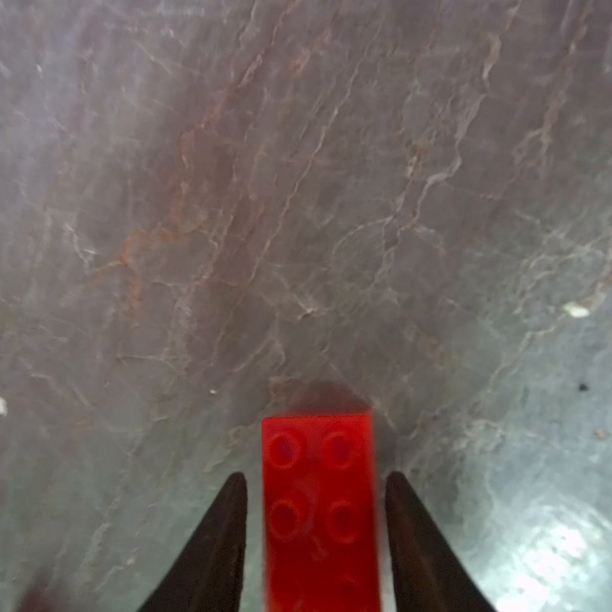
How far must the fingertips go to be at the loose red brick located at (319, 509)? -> The distance separating the loose red brick located at (319, 509) from the fingertips is 4 mm.
